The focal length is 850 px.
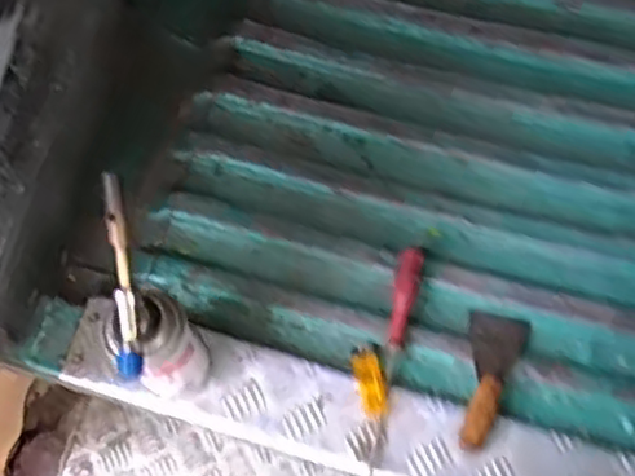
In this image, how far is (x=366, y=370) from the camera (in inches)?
31.36

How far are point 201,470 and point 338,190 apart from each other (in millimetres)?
392

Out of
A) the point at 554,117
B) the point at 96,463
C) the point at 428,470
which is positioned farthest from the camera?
the point at 96,463

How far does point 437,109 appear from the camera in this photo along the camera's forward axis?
897 mm

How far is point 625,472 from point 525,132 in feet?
1.124

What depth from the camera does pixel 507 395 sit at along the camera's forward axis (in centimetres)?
81.5

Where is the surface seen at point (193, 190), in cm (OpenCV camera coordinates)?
(-12.7, -4.8, 86.9)

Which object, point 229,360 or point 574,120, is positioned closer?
point 229,360

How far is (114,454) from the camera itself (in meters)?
1.021

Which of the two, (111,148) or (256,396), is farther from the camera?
(111,148)

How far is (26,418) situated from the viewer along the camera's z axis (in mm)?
978

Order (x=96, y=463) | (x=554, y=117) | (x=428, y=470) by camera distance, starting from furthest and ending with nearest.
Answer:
(x=96, y=463) > (x=554, y=117) > (x=428, y=470)

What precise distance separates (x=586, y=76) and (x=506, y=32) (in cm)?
9.5

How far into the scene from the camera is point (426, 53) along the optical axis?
917mm

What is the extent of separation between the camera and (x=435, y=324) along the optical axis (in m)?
0.831

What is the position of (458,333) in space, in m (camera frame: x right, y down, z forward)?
(0.136, 0.092, 0.829)

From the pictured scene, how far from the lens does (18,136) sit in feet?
2.328

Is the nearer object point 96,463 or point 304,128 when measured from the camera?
point 304,128

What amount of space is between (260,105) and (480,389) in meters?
0.366

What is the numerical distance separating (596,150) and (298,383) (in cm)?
38.8

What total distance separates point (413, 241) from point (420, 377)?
0.140m

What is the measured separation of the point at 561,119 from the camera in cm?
88.8

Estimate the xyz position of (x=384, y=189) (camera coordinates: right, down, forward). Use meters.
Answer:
(0.069, -0.050, 0.882)
